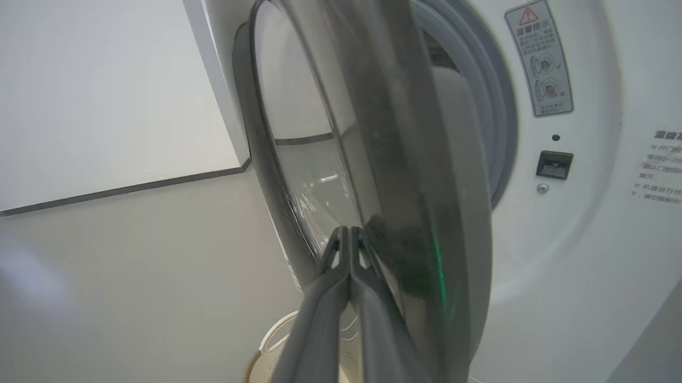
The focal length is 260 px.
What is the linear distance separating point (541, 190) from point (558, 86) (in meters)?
0.080

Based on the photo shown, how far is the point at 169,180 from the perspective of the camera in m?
1.549

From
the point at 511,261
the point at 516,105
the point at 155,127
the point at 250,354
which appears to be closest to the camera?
the point at 516,105

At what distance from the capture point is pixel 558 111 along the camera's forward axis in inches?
7.05

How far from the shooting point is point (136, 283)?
0.843 m

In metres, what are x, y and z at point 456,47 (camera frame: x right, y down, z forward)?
(0.083, -0.104, 0.186)

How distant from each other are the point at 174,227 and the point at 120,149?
27.49 inches

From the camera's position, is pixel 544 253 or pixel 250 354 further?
pixel 250 354

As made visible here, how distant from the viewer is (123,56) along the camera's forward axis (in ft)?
4.038

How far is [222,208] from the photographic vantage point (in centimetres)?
122.8

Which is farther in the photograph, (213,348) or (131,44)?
(131,44)

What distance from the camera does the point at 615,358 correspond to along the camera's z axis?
20.6 centimetres

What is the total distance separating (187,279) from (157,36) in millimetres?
1166

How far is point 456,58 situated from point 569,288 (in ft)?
0.678

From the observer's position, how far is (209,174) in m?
1.585

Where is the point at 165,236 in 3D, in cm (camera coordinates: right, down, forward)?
(-72.9, 19.1, 107.6)

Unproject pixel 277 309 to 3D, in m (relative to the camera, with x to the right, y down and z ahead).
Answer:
(-0.167, 0.312, 0.684)

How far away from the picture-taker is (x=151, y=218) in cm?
123.5

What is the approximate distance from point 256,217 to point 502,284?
1.000m

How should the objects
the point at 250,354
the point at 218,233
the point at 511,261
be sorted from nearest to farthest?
the point at 511,261 → the point at 250,354 → the point at 218,233

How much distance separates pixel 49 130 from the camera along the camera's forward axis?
129.7 centimetres

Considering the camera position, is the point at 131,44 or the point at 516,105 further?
the point at 131,44

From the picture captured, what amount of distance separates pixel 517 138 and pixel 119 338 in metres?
0.947
